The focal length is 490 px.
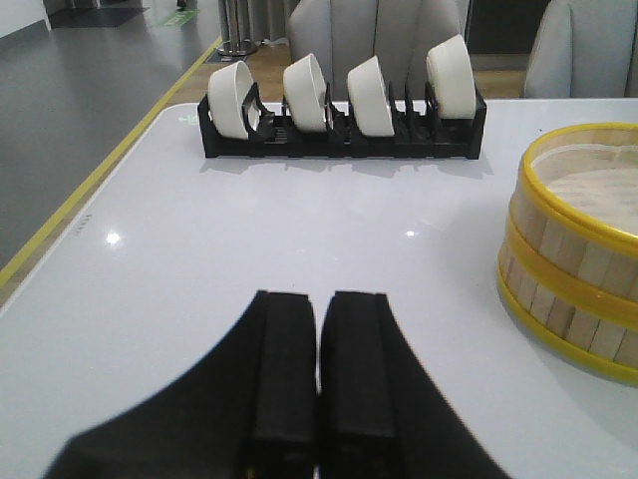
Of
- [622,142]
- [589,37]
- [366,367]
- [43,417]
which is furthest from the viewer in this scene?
[589,37]

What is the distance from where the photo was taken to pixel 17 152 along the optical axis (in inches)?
99.95

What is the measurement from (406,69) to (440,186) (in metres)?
0.89

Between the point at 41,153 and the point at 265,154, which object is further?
the point at 41,153

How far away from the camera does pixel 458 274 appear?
500 mm

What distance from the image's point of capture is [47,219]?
201.9cm

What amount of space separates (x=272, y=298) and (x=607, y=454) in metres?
0.34

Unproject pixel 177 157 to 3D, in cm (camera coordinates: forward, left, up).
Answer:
(73.5, 21.3, 9.0)

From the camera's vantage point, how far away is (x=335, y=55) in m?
1.50

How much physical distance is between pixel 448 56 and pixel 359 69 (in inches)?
4.76

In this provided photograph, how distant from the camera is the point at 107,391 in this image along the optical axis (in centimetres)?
39.4

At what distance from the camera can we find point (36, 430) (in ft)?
1.20

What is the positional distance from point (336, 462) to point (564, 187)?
451 millimetres

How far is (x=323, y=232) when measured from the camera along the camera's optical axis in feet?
1.87

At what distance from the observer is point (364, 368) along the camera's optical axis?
0.09 meters

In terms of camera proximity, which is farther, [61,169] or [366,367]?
[61,169]

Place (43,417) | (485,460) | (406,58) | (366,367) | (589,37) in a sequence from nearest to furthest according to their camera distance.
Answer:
(485,460), (366,367), (43,417), (589,37), (406,58)

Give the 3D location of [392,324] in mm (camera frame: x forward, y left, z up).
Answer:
(102, -15, -22)

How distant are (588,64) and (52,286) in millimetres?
1027

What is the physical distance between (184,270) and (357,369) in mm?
455

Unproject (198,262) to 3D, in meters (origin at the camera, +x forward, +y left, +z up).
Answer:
(0.525, 0.130, -0.049)

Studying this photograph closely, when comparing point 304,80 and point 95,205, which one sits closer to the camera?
point 95,205

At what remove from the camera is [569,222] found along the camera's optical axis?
14.26 inches
